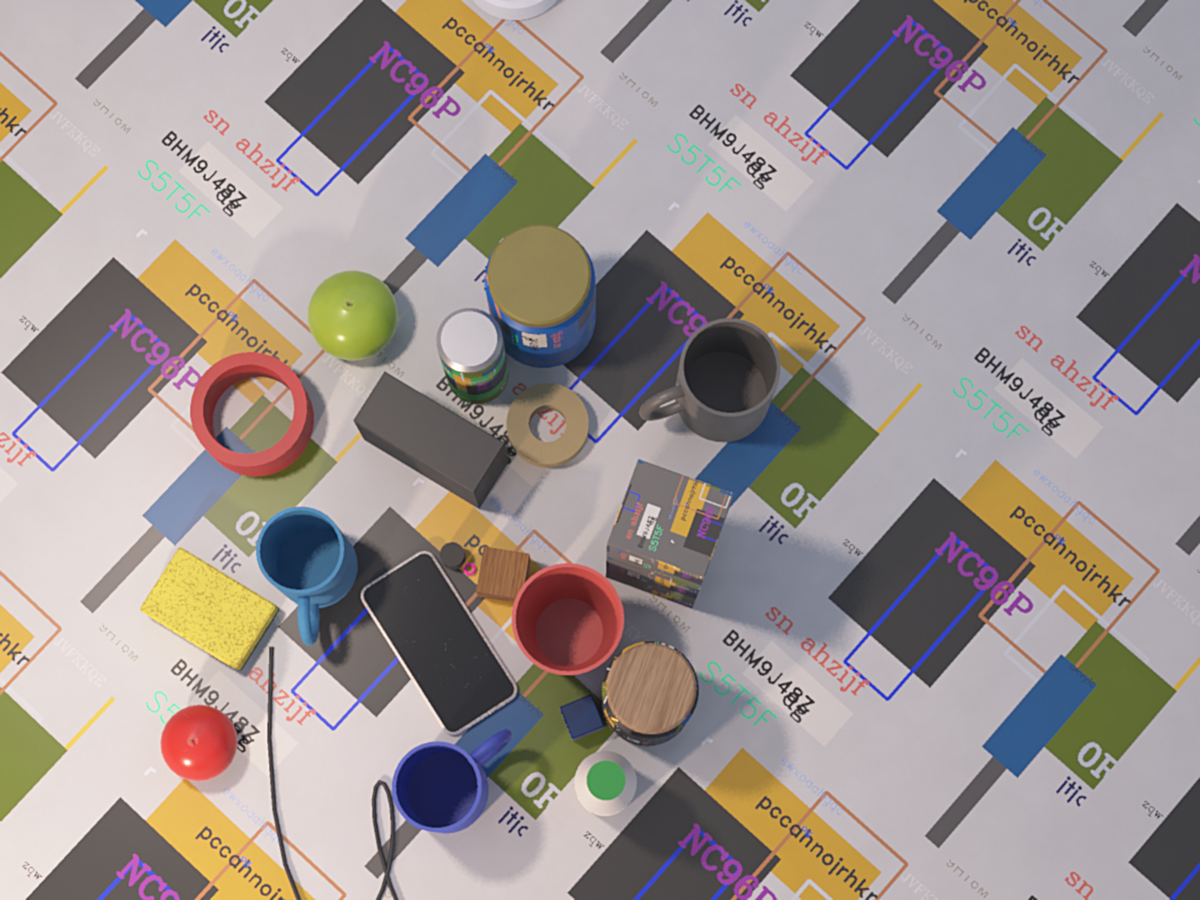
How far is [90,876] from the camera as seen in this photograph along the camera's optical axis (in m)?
1.795

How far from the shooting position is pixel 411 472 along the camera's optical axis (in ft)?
6.092

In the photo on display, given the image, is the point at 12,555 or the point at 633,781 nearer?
the point at 633,781

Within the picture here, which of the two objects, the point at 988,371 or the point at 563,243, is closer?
the point at 563,243

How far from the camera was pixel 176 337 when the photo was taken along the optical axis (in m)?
1.878

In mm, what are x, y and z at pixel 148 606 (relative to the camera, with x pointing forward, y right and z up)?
(1808, -374, -130)

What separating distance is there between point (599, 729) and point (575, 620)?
9.4 cm

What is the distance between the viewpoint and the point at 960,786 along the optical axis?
5.937ft

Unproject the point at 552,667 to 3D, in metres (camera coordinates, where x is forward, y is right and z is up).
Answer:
(1.743, -0.038, -0.174)

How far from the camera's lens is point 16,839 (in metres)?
1.800

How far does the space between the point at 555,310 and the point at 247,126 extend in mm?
373

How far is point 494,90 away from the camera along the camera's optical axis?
75.57 inches

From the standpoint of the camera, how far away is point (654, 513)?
1644 mm

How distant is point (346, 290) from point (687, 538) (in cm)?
38.3

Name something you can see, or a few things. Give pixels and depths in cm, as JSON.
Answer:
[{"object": "mug", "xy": [444, 784], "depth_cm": 180.5}, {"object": "cap", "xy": [452, 555], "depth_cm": 182.2}]

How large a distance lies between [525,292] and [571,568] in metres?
0.223

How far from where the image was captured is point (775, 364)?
5.810ft
